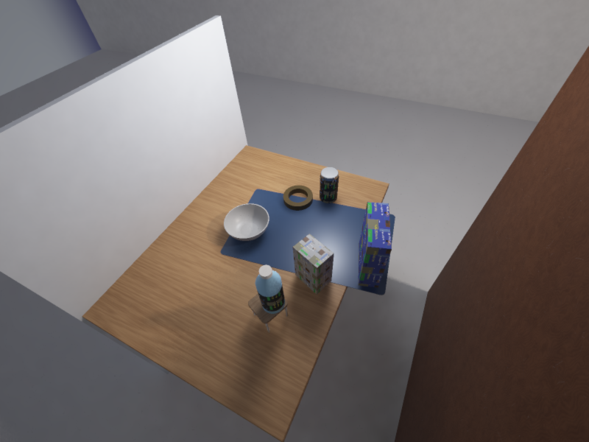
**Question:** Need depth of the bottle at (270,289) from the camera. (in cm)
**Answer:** approx. 68.0 centimeters

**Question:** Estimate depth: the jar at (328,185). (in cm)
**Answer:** approx. 105.0 centimeters

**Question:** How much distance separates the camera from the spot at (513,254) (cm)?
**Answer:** approx. 68.3 centimeters

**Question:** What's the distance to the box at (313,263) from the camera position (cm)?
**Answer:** approx. 77.9 centimeters

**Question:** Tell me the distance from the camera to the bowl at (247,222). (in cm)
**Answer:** approx. 108.5 centimeters

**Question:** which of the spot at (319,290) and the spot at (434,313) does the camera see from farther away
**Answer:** the spot at (434,313)

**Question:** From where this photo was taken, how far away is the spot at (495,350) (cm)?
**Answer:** approx. 61.2 centimeters

